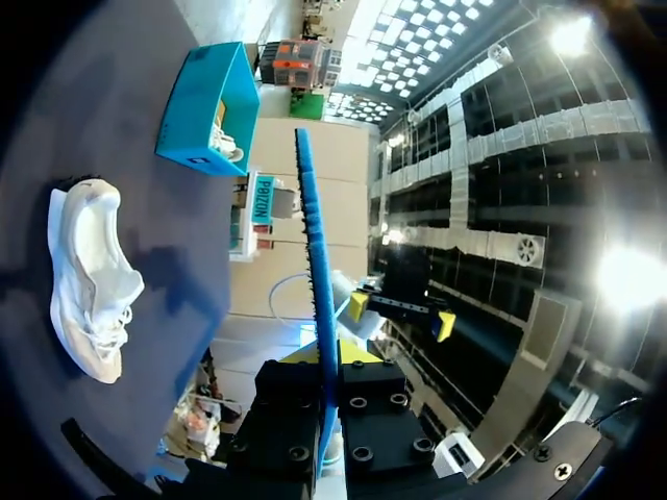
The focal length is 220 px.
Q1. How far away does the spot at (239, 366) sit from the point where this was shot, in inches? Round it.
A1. 89 in from the camera.

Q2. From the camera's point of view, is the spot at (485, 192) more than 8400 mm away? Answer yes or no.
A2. no

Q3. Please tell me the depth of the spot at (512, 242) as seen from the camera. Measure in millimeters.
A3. I'd say 3238 mm.

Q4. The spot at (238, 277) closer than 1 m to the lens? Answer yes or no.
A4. no

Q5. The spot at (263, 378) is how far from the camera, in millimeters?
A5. 73 mm from the camera.

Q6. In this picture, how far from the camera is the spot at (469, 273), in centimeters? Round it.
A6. That's 442 cm.

